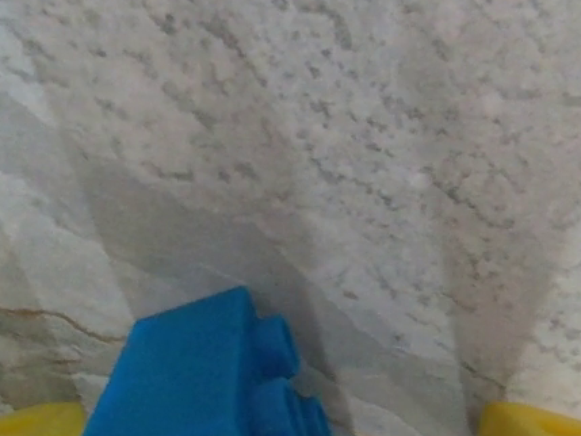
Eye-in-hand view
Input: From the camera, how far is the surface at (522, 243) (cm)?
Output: 8 centimetres.
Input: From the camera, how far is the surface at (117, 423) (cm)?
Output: 7 centimetres.
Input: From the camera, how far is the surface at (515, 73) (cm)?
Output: 7 centimetres.
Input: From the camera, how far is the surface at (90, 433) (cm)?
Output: 7 centimetres.
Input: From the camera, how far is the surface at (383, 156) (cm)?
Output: 8 centimetres.
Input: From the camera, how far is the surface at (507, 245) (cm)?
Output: 8 centimetres.
